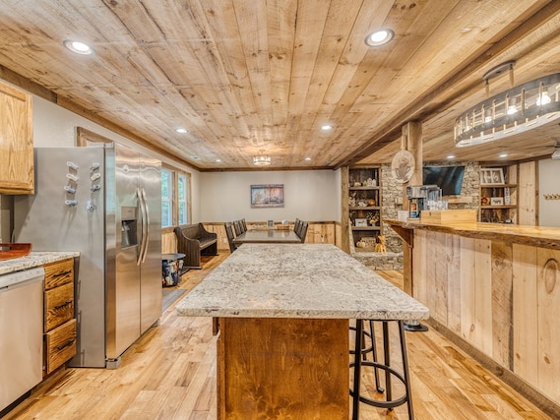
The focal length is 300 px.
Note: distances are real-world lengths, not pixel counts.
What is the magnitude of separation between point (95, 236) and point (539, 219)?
892cm

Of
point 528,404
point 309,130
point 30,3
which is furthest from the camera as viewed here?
point 309,130

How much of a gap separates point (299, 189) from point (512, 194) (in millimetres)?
5294

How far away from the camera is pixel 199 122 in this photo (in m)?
3.82

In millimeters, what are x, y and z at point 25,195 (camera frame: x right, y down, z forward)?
(-2052, -119, 2313)

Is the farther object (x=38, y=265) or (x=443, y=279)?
(x=443, y=279)

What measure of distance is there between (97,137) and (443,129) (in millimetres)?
4608

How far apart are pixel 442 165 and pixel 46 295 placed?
7.93 meters

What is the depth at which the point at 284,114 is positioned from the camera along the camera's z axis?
359 cm

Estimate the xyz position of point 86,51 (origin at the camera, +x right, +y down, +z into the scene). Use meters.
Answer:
(-1.38, -1.12, 2.05)

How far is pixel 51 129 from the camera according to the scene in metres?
2.79

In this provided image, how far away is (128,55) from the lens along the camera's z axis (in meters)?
2.12

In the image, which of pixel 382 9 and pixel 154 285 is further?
pixel 154 285

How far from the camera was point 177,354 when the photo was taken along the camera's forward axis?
100 inches

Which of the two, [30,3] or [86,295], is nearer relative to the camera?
[30,3]

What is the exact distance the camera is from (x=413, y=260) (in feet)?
11.5

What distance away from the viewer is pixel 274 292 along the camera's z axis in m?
1.21

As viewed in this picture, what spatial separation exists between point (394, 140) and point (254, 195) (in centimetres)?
473

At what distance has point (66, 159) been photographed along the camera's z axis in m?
2.31

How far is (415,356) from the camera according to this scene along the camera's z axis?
254cm

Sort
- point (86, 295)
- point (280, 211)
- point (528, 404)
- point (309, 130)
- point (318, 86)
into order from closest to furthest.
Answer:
1. point (528, 404)
2. point (86, 295)
3. point (318, 86)
4. point (309, 130)
5. point (280, 211)

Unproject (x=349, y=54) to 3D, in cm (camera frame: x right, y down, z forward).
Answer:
(51, -114, 220)

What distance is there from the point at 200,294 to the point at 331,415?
703 mm
